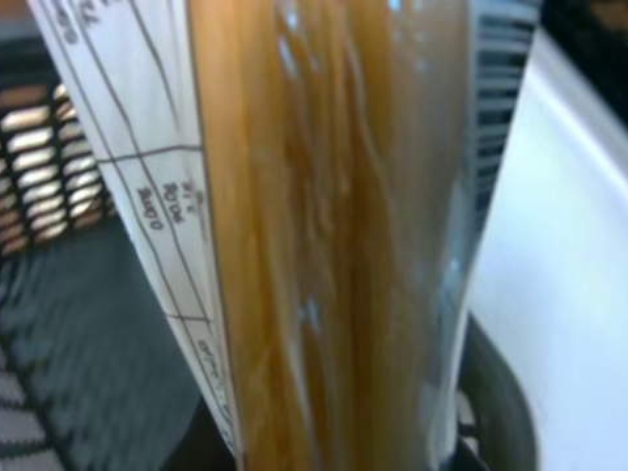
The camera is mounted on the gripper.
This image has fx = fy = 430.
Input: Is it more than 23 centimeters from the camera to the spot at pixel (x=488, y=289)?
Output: Yes.
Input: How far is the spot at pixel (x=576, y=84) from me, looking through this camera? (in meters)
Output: 0.412 meters from the camera.
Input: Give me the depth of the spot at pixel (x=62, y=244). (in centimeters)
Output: It's 43.7 centimeters away.
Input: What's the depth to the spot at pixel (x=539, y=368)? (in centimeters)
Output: Roughly 43.2 centimeters.
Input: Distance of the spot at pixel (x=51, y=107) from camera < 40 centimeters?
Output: Yes.
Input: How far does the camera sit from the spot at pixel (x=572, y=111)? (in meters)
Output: Maybe 0.405 meters.
